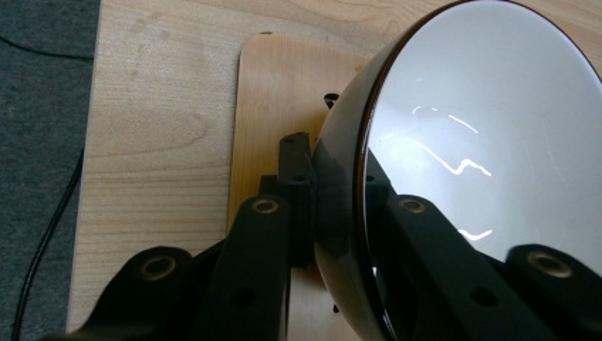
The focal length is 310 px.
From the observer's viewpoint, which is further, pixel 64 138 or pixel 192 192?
pixel 64 138

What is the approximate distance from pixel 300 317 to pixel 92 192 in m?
0.09

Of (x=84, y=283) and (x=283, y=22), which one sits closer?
(x=84, y=283)

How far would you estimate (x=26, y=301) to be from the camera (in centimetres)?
61.9

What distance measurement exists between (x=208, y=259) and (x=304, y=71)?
0.09 m

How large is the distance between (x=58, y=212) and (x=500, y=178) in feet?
2.58

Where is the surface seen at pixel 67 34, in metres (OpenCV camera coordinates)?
(-0.509, -0.296, 0.665)

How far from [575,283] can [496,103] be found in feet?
0.40

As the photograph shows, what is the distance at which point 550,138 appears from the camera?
154 millimetres

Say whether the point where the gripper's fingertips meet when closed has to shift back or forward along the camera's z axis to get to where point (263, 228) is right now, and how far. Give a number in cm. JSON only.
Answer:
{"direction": "back", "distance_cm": 3.8}

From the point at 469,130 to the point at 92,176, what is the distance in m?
0.17

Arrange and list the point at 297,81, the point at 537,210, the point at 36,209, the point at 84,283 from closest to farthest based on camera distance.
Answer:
1. the point at 84,283
2. the point at 297,81
3. the point at 537,210
4. the point at 36,209

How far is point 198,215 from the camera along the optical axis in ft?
0.39

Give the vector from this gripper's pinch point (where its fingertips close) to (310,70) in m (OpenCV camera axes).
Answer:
(-0.001, -0.040, 0.029)

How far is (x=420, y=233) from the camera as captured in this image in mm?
67

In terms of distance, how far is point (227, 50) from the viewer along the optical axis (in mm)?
127

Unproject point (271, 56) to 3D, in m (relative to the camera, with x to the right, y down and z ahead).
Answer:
(-0.012, -0.049, 0.131)

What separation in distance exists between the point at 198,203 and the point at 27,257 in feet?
2.42

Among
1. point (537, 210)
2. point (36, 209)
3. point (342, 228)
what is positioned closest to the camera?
point (342, 228)

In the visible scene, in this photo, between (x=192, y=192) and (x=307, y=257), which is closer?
(x=307, y=257)

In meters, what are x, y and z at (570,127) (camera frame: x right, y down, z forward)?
(0.128, -0.021, 0.146)

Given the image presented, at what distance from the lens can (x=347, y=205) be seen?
7.9 centimetres

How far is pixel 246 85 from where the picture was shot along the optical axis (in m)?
0.13

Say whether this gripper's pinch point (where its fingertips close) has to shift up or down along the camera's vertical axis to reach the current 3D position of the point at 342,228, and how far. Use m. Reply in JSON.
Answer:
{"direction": "down", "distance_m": 0.020}

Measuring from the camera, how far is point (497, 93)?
0.491 ft

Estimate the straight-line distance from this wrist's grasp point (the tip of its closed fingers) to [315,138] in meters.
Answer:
0.03

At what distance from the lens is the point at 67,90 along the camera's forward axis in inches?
25.99
